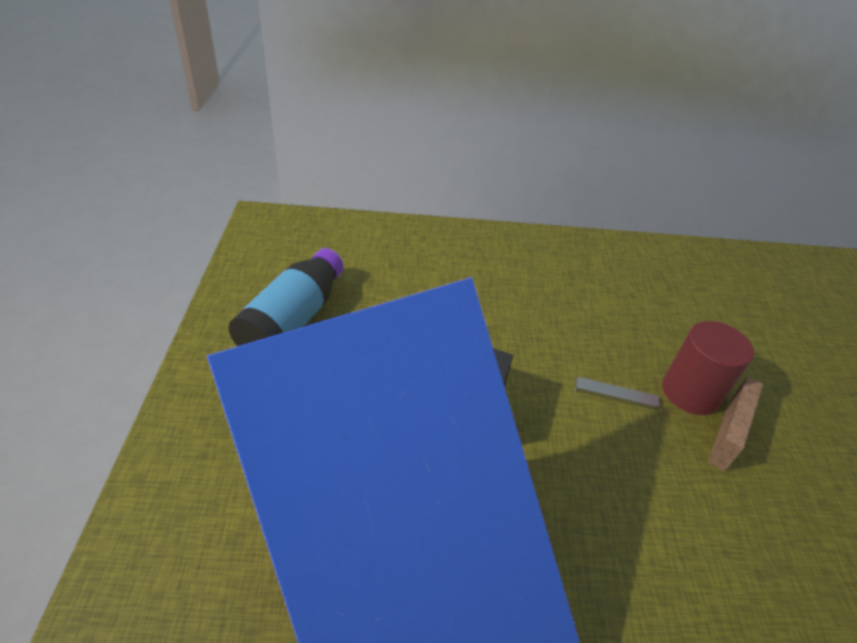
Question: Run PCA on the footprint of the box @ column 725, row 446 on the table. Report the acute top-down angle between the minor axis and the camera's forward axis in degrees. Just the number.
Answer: 56

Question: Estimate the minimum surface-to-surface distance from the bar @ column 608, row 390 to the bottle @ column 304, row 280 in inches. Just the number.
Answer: 9.3

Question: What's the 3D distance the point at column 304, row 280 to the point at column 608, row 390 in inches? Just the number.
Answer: 11.1

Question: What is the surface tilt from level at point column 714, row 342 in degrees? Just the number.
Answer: 0

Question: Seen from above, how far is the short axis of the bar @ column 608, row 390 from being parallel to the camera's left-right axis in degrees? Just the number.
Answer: 80

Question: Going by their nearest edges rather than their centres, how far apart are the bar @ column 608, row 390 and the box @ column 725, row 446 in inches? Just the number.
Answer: 1.9

